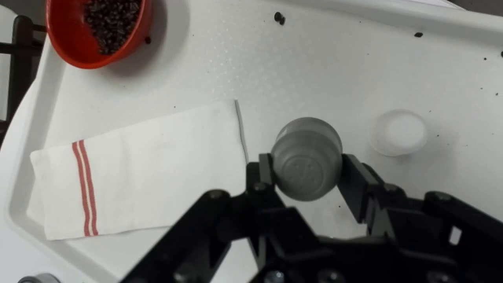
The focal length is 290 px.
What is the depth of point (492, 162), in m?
0.261
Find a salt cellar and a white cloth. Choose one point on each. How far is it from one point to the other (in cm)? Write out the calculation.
Salt cellar: at (306, 159), depth ≈ 14.8 cm
White cloth: at (145, 169), depth ≈ 38.7 cm
Difference across the image ≈ 17.3 cm
Depth difference = 38.7 − 14.8 = 23.9 cm
Straight-line distance = √(difference across the image² + depth difference²) = √(17.3² + 23.9²) = 29.5 cm
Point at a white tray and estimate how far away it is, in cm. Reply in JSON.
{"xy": [333, 75], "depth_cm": 31.0}
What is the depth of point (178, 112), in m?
0.378
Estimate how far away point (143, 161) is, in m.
0.389
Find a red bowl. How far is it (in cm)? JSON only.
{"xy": [68, 35], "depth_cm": 40.1}
